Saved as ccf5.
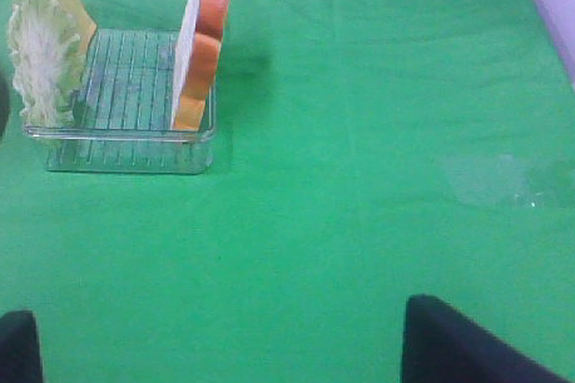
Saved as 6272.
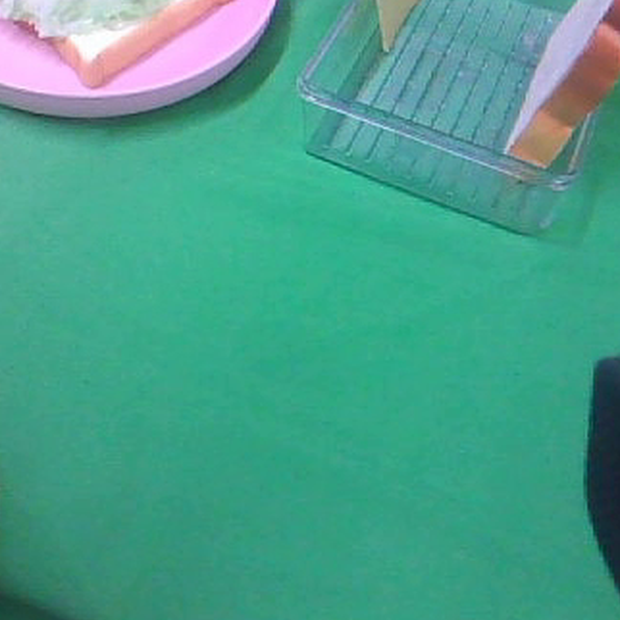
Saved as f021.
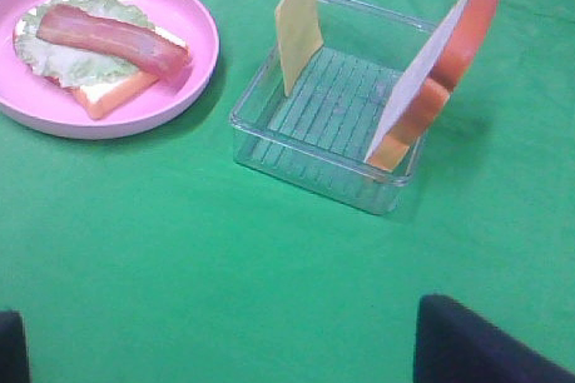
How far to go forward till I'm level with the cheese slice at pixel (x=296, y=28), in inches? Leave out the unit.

16.7

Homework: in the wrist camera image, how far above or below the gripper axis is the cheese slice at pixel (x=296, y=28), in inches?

0.3 up

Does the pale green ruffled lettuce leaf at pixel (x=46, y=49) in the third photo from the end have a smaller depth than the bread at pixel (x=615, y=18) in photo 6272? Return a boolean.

false

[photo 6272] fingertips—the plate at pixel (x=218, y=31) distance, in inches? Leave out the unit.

16.3

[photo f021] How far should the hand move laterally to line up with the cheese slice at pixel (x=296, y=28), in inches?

3.0 right

